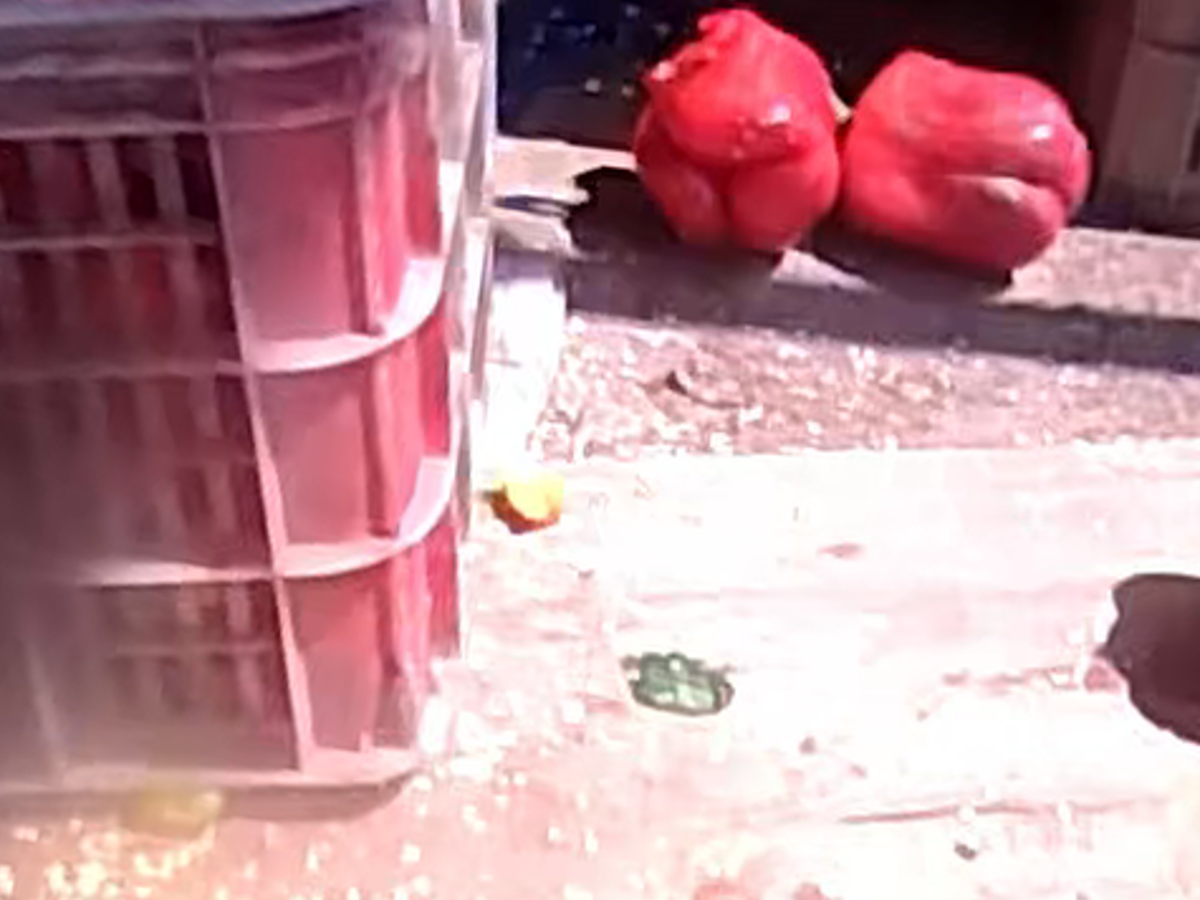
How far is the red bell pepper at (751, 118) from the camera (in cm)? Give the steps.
Edge pixels: (737, 6), (737, 256)
Physical size ≈ 12.8 cm
Size in pixels = 256 - 6 = 250 px
Focal length ≈ 1910 px
Distance from the camera = focal length · physical size / size in pixels = 1910 · 12.8 / 250 = 97.8 cm
